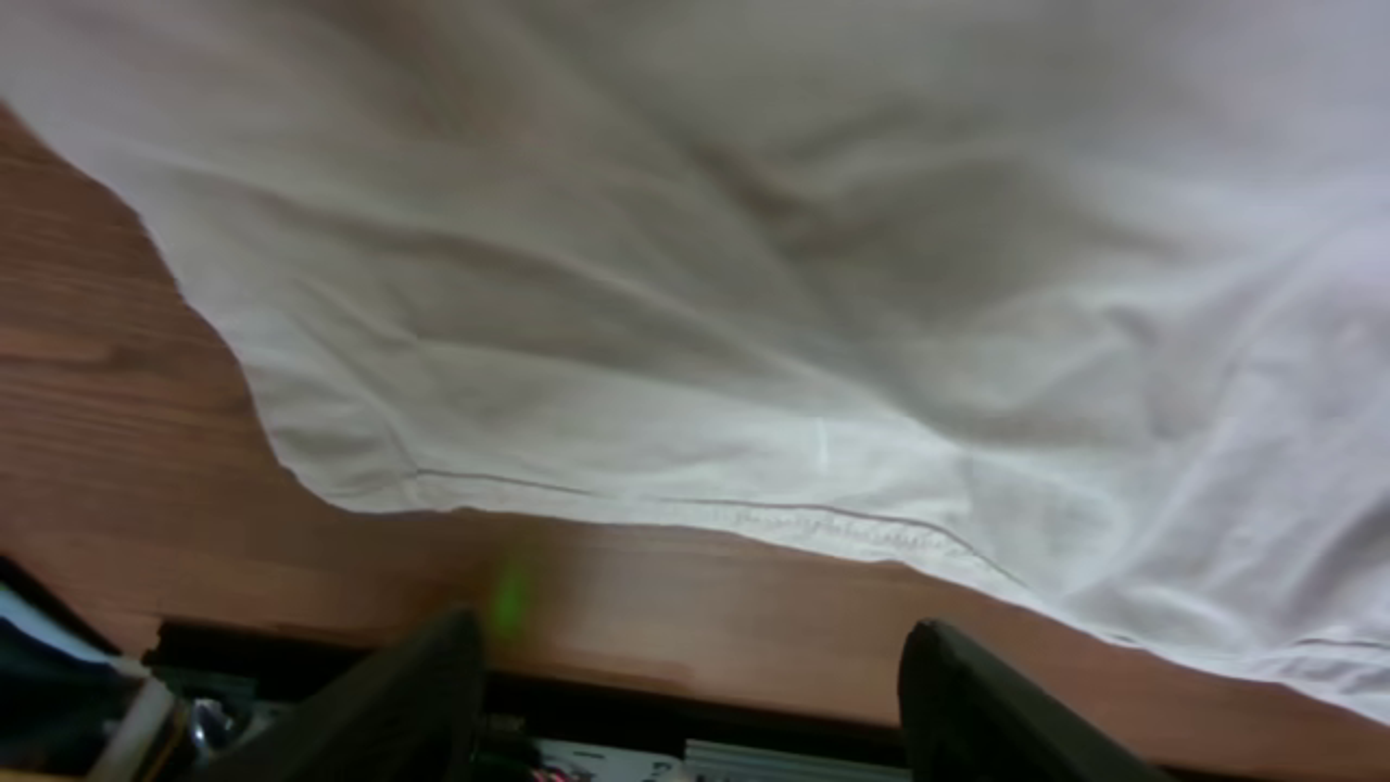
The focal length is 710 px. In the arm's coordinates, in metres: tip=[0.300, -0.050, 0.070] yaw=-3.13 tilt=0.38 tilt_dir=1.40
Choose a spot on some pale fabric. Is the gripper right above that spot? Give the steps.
Pale fabric: pixel (852, 279)
Going straight down, the gripper lands at: (724, 274)
Error right in the image ≈ 0.027 m
Error up in the image ≈ 0.001 m
Image right, in the arm's axes = (cos(yaw), sin(yaw)) = (cos(-3.13), sin(-3.13)) = (-1.000, -0.012)
Image up, in the arm's axes = (-sin(yaw), cos(yaw)) = (0.012, -1.000)
Move = error right × image right + error up × image up = 0.027 × (-1.000, -0.012) + 0.001 × (0.012, -1.000) = (-0.027, -0.001) m
Goal = tip + move = (0.300, -0.050) + (-0.027, -0.001) = (0.273, -0.051) m
Length of the move = √((-0.027)² + (-0.001)²) = 0.027 m
Lined up (within 0.02 m)? 0.027 ≥ 0.02, so no
